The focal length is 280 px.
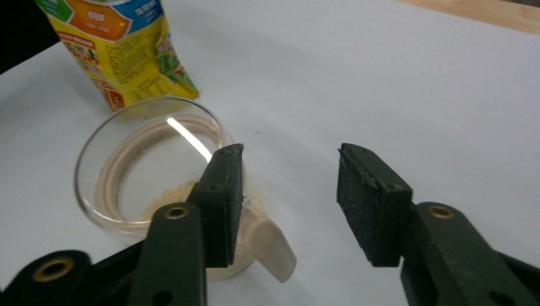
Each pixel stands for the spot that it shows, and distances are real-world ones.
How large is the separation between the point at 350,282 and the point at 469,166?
0.405 ft

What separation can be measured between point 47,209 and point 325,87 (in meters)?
0.296

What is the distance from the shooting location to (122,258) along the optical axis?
66 millimetres

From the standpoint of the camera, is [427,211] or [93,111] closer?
[427,211]

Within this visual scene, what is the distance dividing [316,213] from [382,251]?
0.422 ft

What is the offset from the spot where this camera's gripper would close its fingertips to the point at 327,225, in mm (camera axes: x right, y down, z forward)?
(34, 44, 88)

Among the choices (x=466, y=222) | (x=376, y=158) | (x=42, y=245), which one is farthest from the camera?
(x=42, y=245)

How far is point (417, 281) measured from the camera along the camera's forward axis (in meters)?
0.068

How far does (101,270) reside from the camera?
63 mm

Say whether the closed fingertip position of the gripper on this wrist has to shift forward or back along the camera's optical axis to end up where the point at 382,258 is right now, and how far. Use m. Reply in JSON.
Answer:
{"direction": "back", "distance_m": 0.032}

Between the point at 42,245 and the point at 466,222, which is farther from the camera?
the point at 42,245

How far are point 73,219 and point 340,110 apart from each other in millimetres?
266

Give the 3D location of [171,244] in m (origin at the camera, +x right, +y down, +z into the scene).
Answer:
(-0.021, 0.020, 0.060)

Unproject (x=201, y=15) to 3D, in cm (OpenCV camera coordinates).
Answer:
(-10.2, -21.0, 42.0)

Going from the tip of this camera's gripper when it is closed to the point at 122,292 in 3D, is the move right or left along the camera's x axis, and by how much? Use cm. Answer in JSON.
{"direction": "left", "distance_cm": 4.1}

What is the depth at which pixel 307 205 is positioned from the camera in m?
0.212

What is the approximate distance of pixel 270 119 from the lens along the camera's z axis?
27.1 cm

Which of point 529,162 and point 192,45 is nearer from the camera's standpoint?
point 529,162

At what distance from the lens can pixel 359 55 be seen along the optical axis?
298mm

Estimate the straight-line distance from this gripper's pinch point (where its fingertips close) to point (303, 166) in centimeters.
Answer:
12.3

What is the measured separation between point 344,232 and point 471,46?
0.233 metres

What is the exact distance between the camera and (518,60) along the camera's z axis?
0.250 m

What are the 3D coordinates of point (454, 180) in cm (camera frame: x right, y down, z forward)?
(13.5, 1.9, 20.0)

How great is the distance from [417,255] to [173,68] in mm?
290

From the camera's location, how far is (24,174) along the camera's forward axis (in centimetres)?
29.7

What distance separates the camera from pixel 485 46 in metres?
0.268

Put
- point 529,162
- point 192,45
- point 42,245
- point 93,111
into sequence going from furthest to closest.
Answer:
point 192,45 → point 93,111 → point 42,245 → point 529,162
